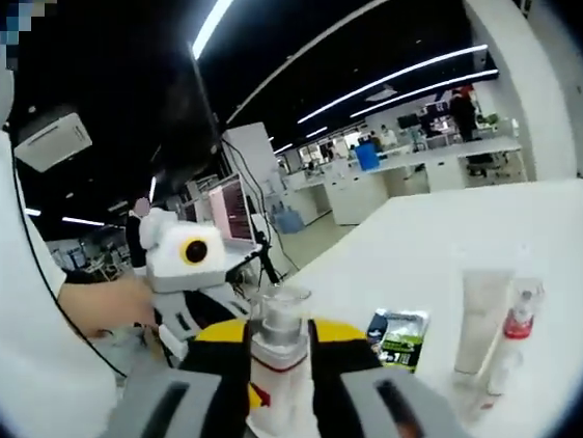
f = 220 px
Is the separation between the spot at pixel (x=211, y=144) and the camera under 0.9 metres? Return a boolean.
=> true
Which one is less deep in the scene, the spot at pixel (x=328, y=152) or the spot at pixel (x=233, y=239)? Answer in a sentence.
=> Of the two, the spot at pixel (x=328, y=152) and the spot at pixel (x=233, y=239), the one nearest the camera is the spot at pixel (x=233, y=239).
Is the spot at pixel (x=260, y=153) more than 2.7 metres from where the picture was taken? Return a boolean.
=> true
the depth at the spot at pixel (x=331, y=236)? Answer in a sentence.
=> From where the picture was taken, the spot at pixel (x=331, y=236) is about 2.93 metres away.
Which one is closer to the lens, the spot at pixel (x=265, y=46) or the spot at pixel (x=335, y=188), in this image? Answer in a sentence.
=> Between the spot at pixel (x=265, y=46) and the spot at pixel (x=335, y=188), the one closer to the camera is the spot at pixel (x=265, y=46).
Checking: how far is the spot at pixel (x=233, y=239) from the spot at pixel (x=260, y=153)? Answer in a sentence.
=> The actual distance between the spot at pixel (x=233, y=239) and the spot at pixel (x=260, y=153) is close to 3.79 metres.
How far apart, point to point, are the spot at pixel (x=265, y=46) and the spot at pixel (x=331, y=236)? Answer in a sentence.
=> distance from the spot at pixel (x=265, y=46) to the spot at pixel (x=331, y=236) is roughly 2.71 metres
